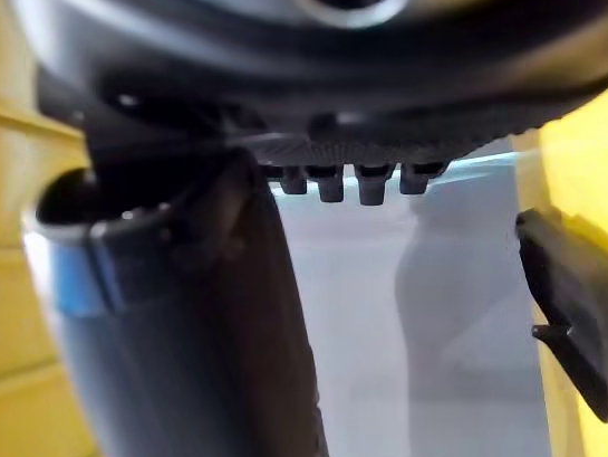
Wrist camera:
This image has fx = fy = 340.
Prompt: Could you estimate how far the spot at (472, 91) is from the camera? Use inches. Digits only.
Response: 2.1

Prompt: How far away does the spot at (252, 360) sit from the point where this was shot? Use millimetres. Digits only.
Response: 59

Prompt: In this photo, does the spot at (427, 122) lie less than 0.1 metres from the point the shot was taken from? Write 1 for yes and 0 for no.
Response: 1

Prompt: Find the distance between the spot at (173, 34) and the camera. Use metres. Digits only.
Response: 0.048

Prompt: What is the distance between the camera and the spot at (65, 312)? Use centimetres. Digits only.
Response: 4.7

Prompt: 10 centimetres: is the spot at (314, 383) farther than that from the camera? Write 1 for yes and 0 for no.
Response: 0

